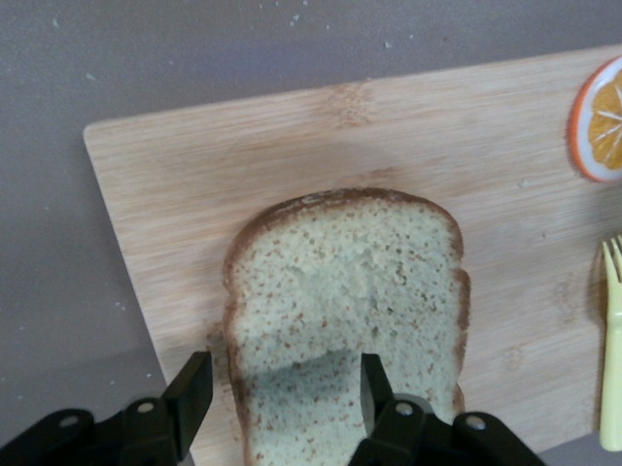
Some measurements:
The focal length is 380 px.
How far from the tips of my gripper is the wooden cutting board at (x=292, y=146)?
9.6 centimeters
